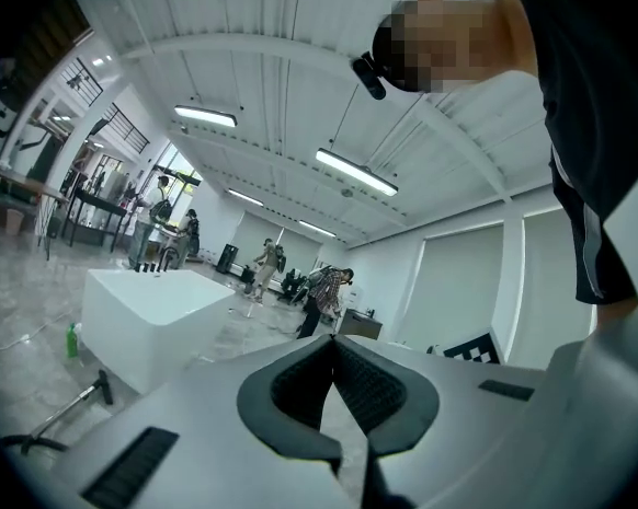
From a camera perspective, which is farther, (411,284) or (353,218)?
(353,218)

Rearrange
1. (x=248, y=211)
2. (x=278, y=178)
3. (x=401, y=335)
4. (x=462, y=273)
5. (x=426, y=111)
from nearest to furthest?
(x=426, y=111) → (x=462, y=273) → (x=401, y=335) → (x=278, y=178) → (x=248, y=211)

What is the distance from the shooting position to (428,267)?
2575 millimetres

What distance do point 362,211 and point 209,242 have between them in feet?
15.902

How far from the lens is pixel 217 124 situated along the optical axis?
7.614 feet

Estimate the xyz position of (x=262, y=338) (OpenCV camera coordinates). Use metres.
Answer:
(-0.863, 1.269, 2.299)

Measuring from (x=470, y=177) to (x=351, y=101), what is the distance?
68.42 inches

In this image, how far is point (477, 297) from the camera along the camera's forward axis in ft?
5.037

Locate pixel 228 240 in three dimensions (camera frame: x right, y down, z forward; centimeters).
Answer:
(-292.9, -45.8, 505.7)

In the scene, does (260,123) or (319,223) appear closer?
(260,123)

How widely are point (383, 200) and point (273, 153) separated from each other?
2.243 m

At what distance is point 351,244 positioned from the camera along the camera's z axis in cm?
540.9

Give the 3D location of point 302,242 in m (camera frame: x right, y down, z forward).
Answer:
(-0.545, -0.386, 5.284)

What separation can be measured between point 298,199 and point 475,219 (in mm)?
4011

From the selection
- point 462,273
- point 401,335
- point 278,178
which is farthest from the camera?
point 278,178

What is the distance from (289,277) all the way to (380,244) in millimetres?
2855

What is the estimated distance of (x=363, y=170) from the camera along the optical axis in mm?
1970

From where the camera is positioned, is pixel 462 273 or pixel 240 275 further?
pixel 240 275

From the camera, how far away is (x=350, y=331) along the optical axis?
3.107 meters

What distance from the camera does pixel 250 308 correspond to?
344.0 centimetres

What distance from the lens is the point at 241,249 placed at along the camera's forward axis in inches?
200.20

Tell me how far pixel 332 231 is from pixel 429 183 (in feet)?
10.428

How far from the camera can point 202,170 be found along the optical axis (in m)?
4.074
